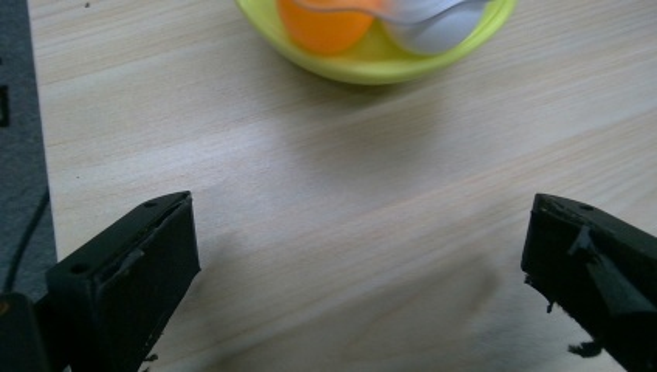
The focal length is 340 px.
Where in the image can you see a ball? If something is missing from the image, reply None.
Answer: (x=324, y=27)
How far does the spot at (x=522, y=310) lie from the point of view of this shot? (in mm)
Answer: 112
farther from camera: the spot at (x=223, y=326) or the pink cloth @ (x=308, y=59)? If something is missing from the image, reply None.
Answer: None
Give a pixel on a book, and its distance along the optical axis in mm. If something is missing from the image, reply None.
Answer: None
